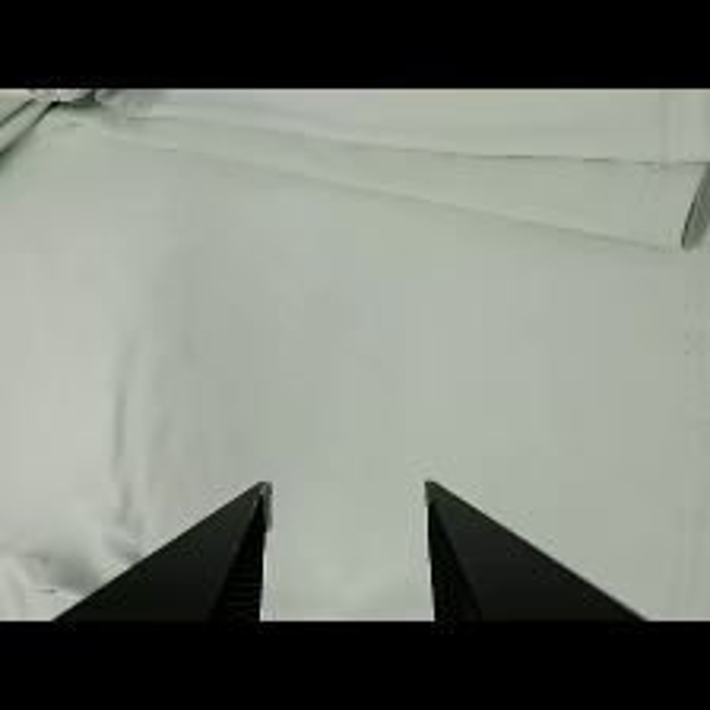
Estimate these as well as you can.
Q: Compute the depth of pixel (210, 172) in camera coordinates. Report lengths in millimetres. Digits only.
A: 437
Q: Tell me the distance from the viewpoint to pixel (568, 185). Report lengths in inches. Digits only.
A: 13.4
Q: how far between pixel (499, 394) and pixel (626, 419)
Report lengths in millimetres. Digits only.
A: 58
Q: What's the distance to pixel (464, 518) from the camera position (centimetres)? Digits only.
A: 14.5
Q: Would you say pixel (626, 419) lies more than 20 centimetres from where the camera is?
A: Yep.
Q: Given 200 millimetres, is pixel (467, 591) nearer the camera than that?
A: Yep.
